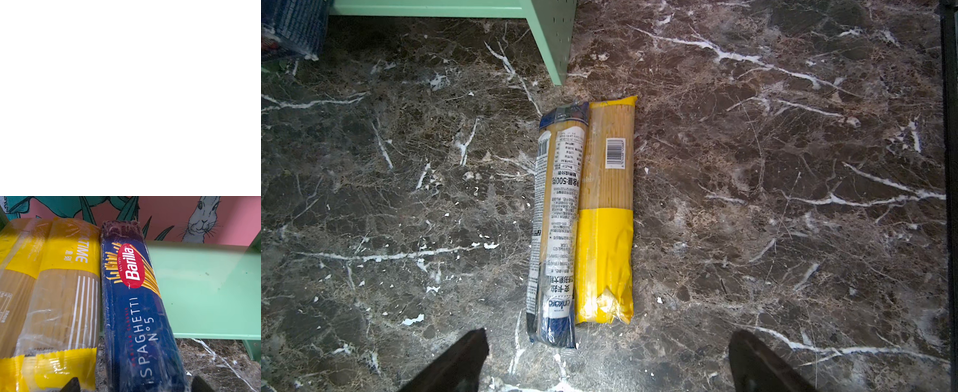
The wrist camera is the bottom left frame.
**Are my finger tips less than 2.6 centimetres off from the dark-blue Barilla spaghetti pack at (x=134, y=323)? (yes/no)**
No.

